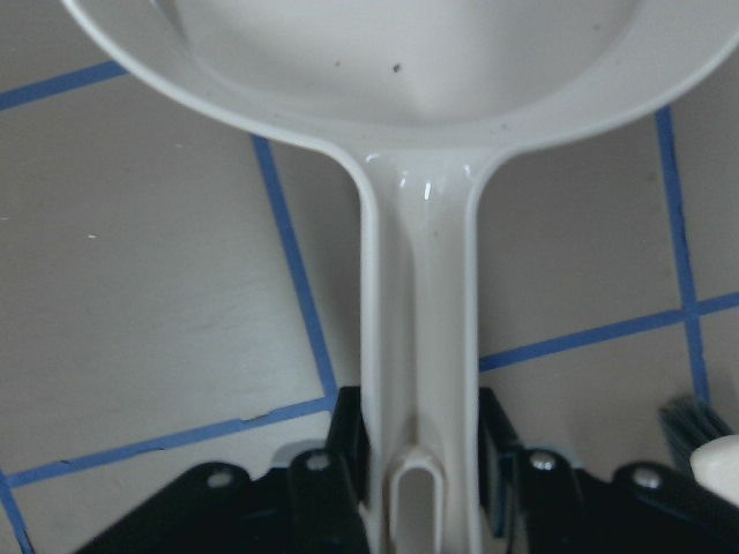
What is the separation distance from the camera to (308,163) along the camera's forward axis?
0.328 meters

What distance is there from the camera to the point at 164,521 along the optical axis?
0.090 meters

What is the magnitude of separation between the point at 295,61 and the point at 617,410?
298mm

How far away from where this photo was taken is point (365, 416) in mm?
138

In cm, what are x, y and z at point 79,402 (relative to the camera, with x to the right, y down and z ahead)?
(-19.3, 8.3, 34.8)

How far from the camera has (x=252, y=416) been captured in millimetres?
351

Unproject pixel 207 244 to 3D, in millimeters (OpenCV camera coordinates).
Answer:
(-105, -20, 335)

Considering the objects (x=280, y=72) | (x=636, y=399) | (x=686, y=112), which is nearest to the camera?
(x=280, y=72)

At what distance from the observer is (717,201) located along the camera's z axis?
33.5 centimetres

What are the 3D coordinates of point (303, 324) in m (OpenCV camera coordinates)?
(-0.046, 0.031, 0.343)

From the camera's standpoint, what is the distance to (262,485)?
0.103 m

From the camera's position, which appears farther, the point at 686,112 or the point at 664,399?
the point at 664,399

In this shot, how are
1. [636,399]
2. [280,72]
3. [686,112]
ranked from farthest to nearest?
[636,399] → [686,112] → [280,72]

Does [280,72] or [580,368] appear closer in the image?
[280,72]

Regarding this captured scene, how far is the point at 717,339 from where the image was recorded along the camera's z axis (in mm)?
348

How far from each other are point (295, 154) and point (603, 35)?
0.192 metres

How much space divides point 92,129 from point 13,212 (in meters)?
0.073

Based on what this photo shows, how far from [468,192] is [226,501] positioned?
9.3cm

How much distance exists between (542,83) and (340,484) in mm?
157

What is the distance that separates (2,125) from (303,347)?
0.749 ft

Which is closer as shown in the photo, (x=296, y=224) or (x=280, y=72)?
(x=280, y=72)

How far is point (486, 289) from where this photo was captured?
0.341 metres

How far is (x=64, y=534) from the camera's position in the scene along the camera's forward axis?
0.362 meters
